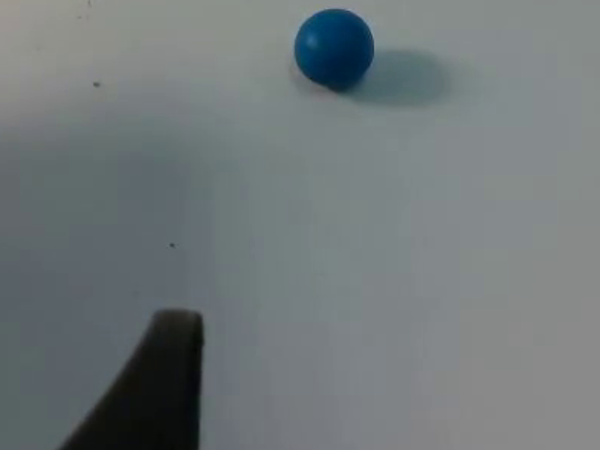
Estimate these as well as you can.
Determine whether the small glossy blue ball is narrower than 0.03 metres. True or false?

false

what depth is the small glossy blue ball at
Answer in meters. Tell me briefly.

Estimated at 0.507 metres.

